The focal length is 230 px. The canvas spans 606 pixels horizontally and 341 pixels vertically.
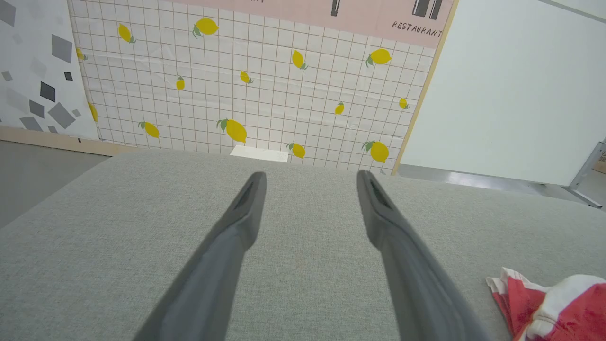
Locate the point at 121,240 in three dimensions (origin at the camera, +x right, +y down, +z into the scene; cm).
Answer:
(-19.0, 8.3, 24.0)

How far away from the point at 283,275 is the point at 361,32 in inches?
31.18

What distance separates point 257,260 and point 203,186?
0.517ft

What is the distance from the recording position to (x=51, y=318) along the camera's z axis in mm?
167

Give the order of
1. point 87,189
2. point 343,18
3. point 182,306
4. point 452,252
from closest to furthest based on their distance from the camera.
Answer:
1. point 182,306
2. point 452,252
3. point 87,189
4. point 343,18

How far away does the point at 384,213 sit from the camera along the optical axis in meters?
0.089

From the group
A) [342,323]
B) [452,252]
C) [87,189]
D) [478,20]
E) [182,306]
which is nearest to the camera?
[182,306]

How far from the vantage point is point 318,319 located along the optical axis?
0.638ft

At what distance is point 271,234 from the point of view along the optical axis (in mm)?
272

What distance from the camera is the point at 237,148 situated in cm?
94.6

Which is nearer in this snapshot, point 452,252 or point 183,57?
point 452,252

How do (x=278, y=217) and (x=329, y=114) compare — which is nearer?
(x=278, y=217)

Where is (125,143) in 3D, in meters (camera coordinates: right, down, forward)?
(-0.742, -0.079, 0.964)

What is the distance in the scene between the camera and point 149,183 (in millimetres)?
334

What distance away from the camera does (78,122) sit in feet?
3.010

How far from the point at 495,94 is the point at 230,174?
1.229 meters

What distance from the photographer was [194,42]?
0.774 meters

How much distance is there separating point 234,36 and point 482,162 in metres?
1.311

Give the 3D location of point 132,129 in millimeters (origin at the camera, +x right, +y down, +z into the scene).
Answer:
(-685, -134, 931)

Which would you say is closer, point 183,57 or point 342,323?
point 342,323

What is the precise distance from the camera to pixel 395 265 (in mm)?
76

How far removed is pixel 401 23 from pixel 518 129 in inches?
34.28

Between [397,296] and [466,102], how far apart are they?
1250mm
